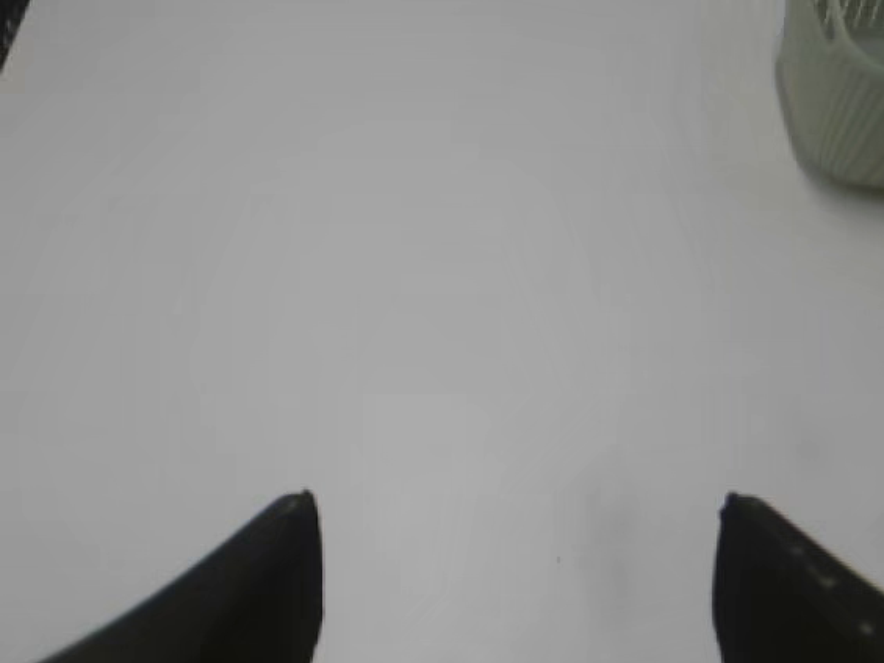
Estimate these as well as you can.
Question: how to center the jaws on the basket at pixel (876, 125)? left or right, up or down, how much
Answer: 19.9 centimetres to the right and 3.5 centimetres up, then it's aligned.

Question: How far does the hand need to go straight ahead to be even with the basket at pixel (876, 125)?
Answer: 33.7 centimetres from the fingertips.

